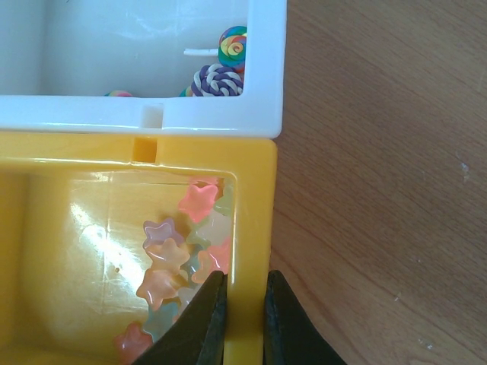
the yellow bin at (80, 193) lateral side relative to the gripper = left
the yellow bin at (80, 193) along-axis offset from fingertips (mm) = 73
